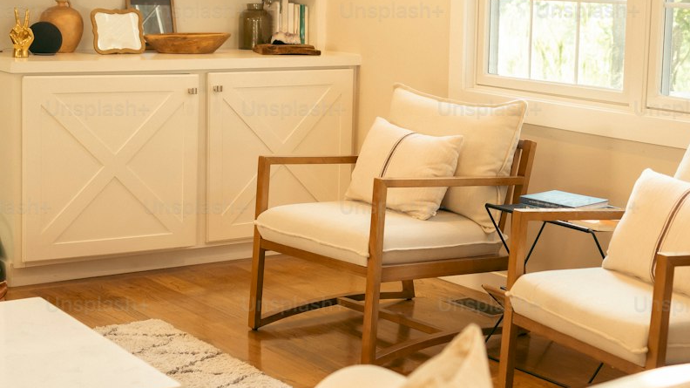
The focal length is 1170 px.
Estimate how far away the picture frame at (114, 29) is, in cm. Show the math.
Endpoints: (92, 31), (143, 31)
True size: about 22.9 cm
Size in the image = 143 - 92 = 51 px
Depth = focal length * true size / size in the image = 1170 * 22.9 / 51 = 525.4 cm
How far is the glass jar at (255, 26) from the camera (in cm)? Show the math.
Endpoints: (252, 3), (252, 50)
True size: about 23.4 cm
Size in the image = 50 - 3 = 47 px
Depth = focal length * true size / size in the image = 1170 * 23.4 / 47 = 582.5 cm
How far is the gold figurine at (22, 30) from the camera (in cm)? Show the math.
Endpoints: (15, 9), (15, 58)
True size: about 20.7 cm
Size in the image = 58 - 9 = 49 px
Depth = focal length * true size / size in the image = 1170 * 20.7 / 49 = 494.3 cm
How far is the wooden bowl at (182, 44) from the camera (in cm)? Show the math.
Endpoints: (144, 38), (229, 36)
True size: about 38.7 cm
Size in the image = sqrt((229 - 144)^2 + (38 - 36)^2) = 85 px
Depth = focal length * true size / size in the image = 1170 * 38.7 / 85 = 532.7 cm
